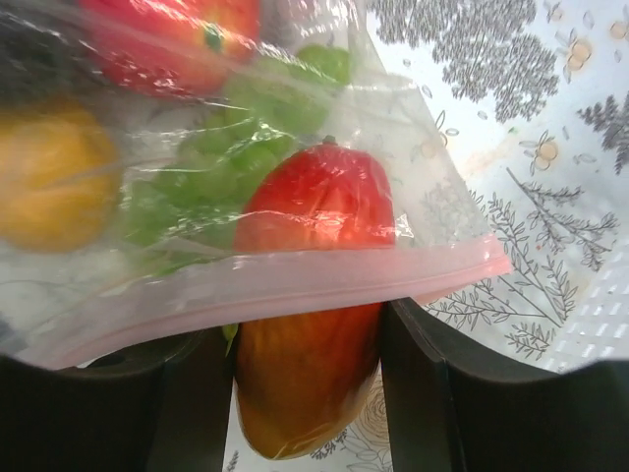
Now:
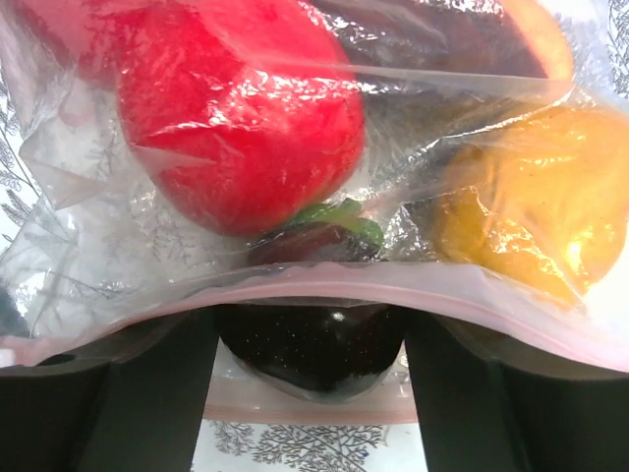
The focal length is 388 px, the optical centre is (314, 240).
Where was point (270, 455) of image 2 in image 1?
hidden
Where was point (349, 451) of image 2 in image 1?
hidden
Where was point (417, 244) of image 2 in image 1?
hidden
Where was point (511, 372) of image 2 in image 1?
on the gripper
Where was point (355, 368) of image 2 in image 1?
moved
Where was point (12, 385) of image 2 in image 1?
on the gripper
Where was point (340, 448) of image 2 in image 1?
hidden
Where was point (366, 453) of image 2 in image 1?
hidden
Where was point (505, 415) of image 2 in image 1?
on the gripper
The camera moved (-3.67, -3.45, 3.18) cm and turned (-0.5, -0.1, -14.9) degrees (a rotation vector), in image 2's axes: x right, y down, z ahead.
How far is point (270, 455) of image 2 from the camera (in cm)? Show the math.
Match in image 1: hidden, so can't triangulate
Depth by eye ≈ 17.1 cm
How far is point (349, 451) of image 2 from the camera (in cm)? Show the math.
Match in image 1: hidden, so can't triangulate
Depth by eye ≈ 17.2 cm
